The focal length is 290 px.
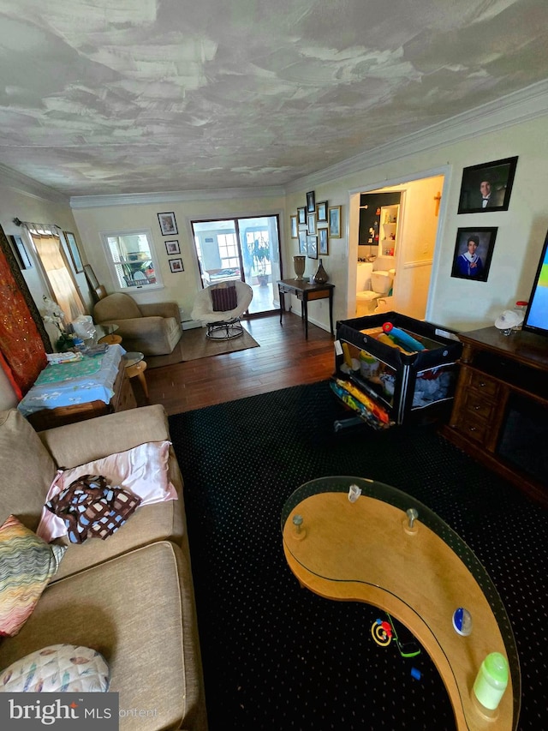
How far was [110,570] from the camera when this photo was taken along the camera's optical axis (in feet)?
3.68

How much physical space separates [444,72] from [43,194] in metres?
3.93

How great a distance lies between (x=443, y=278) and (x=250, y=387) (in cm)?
213

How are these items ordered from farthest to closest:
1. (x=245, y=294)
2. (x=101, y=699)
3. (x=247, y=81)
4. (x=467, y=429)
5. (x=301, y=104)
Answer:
(x=245, y=294), (x=467, y=429), (x=301, y=104), (x=247, y=81), (x=101, y=699)

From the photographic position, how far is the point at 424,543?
1.25m

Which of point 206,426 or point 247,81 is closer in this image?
point 247,81

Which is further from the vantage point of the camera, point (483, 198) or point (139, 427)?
point (483, 198)

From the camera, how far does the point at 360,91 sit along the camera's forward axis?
1551mm

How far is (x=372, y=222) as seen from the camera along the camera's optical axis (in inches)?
183

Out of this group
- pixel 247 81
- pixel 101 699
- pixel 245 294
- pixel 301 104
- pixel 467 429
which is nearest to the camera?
pixel 101 699

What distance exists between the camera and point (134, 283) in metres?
4.97

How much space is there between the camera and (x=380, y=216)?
465 cm

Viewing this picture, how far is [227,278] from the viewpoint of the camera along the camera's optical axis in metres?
5.50

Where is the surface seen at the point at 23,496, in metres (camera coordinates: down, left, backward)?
(0.57, 1.09, -1.28)

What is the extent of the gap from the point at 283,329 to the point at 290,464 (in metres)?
3.10

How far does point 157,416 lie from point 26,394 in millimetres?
915

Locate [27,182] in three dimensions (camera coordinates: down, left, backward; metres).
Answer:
(-1.77, 2.39, -2.85)

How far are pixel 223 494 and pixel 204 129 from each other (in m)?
2.43

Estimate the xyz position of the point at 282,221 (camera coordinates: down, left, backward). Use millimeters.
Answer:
(-2593, -147, -5289)

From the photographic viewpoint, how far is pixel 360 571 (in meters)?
1.17

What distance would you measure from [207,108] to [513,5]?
135 centimetres

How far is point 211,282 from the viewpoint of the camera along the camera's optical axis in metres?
5.44

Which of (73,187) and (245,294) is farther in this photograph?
(245,294)
